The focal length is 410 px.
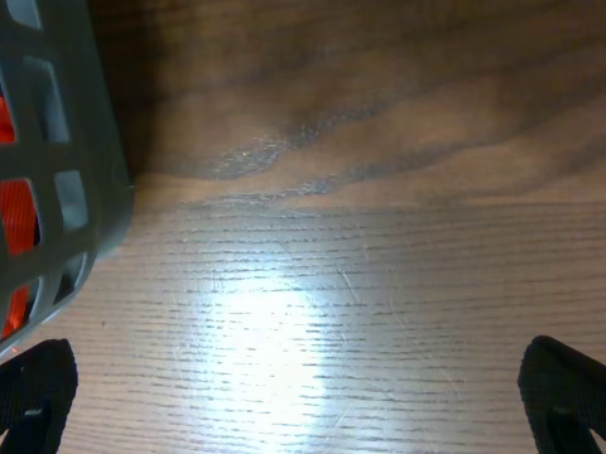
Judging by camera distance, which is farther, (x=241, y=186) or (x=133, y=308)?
(x=133, y=308)

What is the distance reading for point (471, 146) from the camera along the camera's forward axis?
6.16 inches

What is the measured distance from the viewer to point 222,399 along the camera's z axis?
0.679 ft

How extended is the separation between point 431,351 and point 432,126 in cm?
9.6

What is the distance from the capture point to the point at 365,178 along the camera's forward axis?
6.59 inches

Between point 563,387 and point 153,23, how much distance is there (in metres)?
0.186

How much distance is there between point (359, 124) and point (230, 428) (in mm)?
163

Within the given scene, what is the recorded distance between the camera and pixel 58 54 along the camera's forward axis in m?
0.145

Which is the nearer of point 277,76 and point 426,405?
point 277,76

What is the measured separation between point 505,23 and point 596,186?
6.8 cm

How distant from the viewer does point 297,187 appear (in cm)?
17.4

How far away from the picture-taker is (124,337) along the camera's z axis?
8.27 inches

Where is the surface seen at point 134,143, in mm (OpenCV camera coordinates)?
(-76, -38, 184)

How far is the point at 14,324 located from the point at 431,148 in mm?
158

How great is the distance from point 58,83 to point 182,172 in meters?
0.058

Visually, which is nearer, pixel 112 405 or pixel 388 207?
pixel 388 207

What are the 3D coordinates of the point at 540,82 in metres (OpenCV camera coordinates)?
(0.086, -0.052, 0.147)

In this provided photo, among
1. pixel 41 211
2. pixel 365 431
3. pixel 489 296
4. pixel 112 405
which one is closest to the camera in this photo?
pixel 41 211

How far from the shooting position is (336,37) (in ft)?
0.515

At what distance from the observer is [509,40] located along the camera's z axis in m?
0.146

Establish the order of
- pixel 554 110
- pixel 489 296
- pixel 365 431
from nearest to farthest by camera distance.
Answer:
1. pixel 554 110
2. pixel 489 296
3. pixel 365 431

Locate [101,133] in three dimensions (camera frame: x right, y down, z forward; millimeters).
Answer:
(-82, -38, 166)

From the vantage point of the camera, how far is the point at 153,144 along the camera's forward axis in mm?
182
